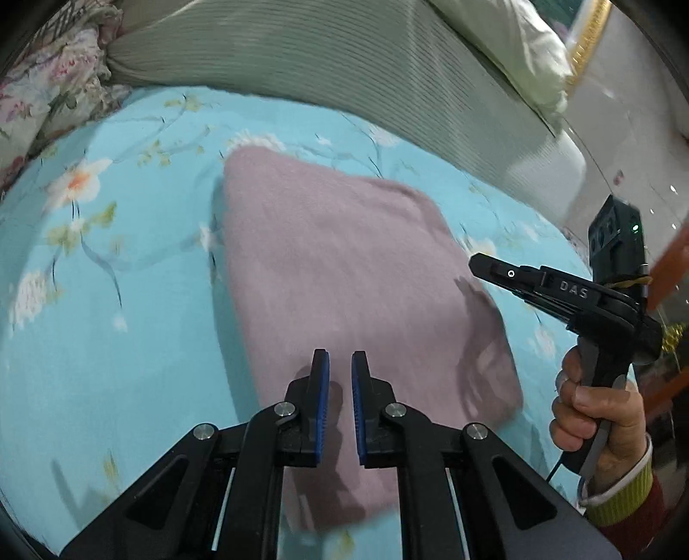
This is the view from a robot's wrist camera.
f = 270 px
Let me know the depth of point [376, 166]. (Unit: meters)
Estimated at 0.375 m.

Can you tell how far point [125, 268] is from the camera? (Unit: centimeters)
16.2 cm or so.

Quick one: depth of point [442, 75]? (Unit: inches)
I'd estimate 14.7 in.

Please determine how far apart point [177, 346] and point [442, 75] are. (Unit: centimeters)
roughly 60.4 cm

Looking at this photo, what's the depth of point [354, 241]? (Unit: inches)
Depth: 8.3 in.

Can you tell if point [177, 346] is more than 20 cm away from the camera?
nope

